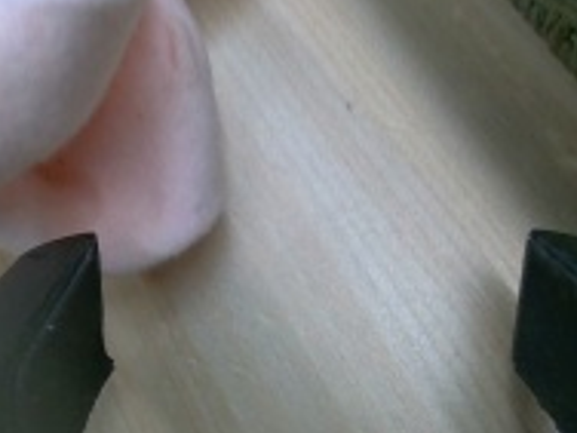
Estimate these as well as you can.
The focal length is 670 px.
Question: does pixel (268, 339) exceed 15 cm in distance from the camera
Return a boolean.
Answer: False

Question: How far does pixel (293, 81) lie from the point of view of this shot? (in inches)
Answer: 5.0 in.

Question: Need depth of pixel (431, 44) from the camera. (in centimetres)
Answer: 13.0 cm.

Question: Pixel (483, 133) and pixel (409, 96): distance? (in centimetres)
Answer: 1.5 cm.

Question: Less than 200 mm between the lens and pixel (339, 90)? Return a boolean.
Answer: True

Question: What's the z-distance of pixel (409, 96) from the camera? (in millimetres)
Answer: 126 mm.

